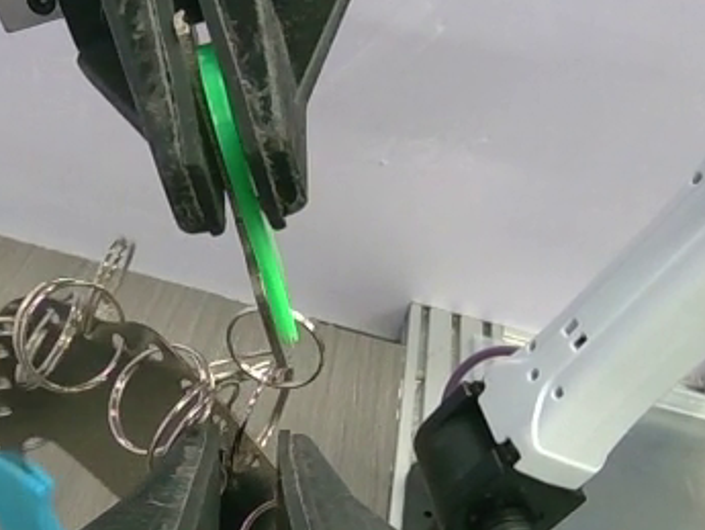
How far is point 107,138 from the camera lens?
2.358ft

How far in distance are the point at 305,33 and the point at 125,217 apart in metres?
0.646

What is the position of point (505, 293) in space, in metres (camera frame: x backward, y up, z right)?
(-0.767, -0.028, 0.140)

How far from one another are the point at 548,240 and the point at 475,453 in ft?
1.149

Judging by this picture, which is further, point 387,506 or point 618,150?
point 618,150

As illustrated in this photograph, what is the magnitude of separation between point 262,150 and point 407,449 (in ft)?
1.776

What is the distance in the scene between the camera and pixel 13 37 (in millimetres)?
678

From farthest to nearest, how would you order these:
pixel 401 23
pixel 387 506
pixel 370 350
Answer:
1. pixel 370 350
2. pixel 401 23
3. pixel 387 506

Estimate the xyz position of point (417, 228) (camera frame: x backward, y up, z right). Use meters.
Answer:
(-0.740, 0.031, 0.057)

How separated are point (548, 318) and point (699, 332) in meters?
0.403

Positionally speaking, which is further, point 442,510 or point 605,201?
point 605,201

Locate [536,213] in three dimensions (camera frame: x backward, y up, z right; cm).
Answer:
(-72.4, 4.2, 15.7)

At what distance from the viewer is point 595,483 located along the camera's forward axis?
63.6cm

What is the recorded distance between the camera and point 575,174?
0.703 m

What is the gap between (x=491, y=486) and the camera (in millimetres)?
410

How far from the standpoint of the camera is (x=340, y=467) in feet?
1.913

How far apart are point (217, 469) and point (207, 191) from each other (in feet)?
0.158

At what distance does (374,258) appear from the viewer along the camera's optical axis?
2.490ft

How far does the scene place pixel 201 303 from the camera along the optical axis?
701mm

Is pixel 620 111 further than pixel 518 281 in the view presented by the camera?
No

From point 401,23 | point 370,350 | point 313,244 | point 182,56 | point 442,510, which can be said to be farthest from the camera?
point 313,244

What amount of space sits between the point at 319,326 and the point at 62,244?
0.265 meters

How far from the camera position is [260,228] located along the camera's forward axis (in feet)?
0.364
